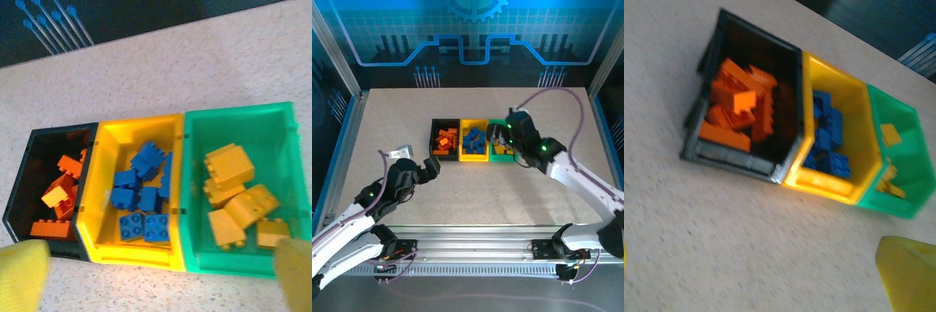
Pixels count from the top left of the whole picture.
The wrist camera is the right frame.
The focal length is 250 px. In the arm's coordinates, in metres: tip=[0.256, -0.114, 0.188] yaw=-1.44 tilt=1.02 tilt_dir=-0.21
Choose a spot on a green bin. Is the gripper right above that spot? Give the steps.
Green bin: at (893, 205)
Where the gripper would land: (658, 266)
Error right in the picture ≈ 0.307 m
Error up in the picture ≈ 0.091 m
Picture right, in the arm's axes = (cos(yaw), sin(yaw)) = (cos(-1.44), sin(-1.44)) = (0.130, -0.991)
Picture up, in the arm's axes = (-sin(yaw), cos(yaw)) = (0.991, 0.130)
Move = error right * picture right + error up * picture up = 0.307 * (0.130, -0.991) + 0.091 * (0.991, 0.130) = (0.130, -0.292) m
New position = tip + move = (0.256, -0.114) + (0.130, -0.292) = (0.386, -0.406) m
Distance to move = sqrt(0.130^2 + (-0.292)^2) = 0.320 m
Lined up (within 0.02 m)? 0.320 >= 0.02, so no
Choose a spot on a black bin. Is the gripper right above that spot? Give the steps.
Black bin: at (730, 159)
Where the gripper would land: (658, 266)
Error right in the picture ≈ 0.052 m
Error up in the picture ≈ 0.108 m
Picture right, in the arm's axes = (cos(yaw), sin(yaw)) = (cos(-1.44), sin(-1.44)) = (0.130, -0.991)
Picture up, in the arm's axes = (-sin(yaw), cos(yaw)) = (0.991, 0.130)
Move = error right * picture right + error up * picture up = 0.052 * (0.130, -0.991) + 0.108 * (0.991, 0.130) = (0.114, -0.037) m
New position = tip + move = (0.256, -0.114) + (0.114, -0.037) = (0.370, -0.151) m
Distance to move = sqrt(0.114^2 + (-0.037)^2) = 0.120 m
Lined up (within 0.02 m)? 0.120 >= 0.02, so no
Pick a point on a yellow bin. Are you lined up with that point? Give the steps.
Yellow bin: at (825, 188)
Where the gripper would land: (658, 266)
Error right in the picture ≈ 0.182 m
Error up in the picture ≈ 0.096 m
Picture right, in the arm's axes = (cos(yaw), sin(yaw)) = (cos(-1.44), sin(-1.44)) = (0.130, -0.991)
Picture up, in the arm's axes = (-sin(yaw), cos(yaw)) = (0.991, 0.130)
Move = error right * picture right + error up * picture up = 0.182 * (0.130, -0.991) + 0.096 * (0.991, 0.130) = (0.119, -0.168) m
New position = tip + move = (0.256, -0.114) + (0.119, -0.168) = (0.375, -0.282) m
Distance to move = sqrt(0.119^2 + (-0.168)^2) = 0.206 m
Lined up (within 0.02 m)? 0.206 >= 0.02, so no
